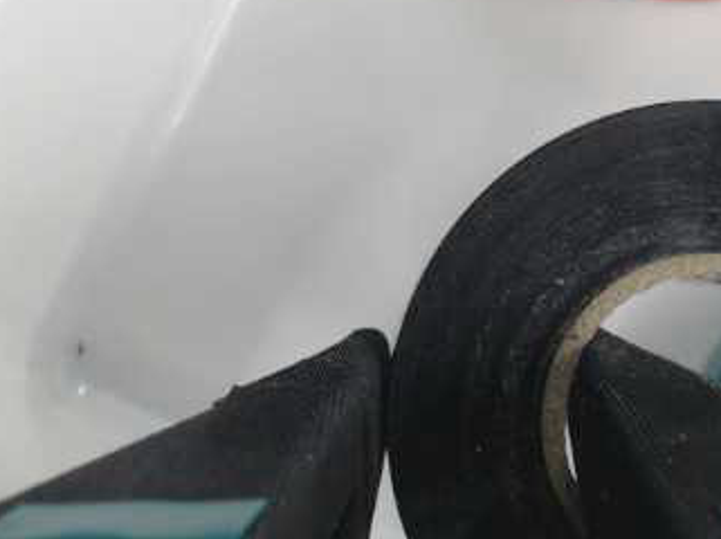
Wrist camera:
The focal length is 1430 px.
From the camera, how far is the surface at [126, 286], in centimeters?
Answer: 22.1cm
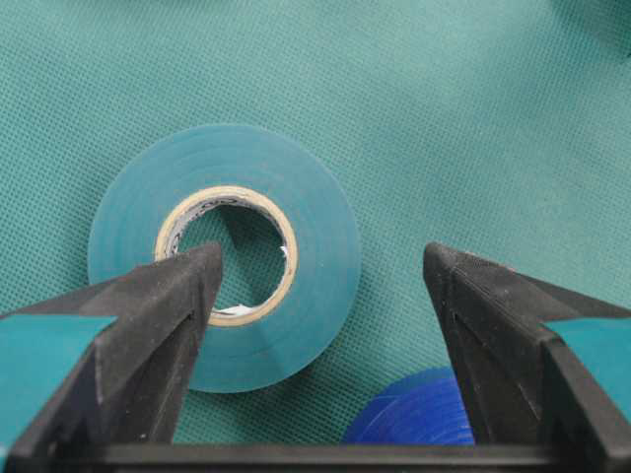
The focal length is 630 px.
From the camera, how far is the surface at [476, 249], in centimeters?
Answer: 18.7cm
